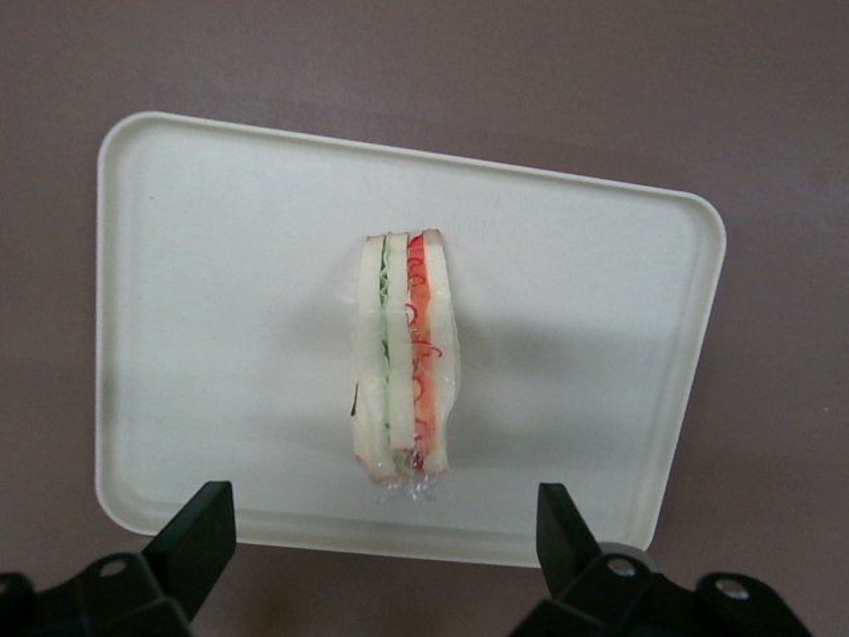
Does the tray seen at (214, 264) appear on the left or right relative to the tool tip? Left.
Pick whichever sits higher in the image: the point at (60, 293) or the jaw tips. The point at (60, 293).
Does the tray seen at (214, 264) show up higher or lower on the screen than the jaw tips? Higher.
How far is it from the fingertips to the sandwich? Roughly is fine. ~10 centimetres.
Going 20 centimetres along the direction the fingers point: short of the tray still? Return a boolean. False
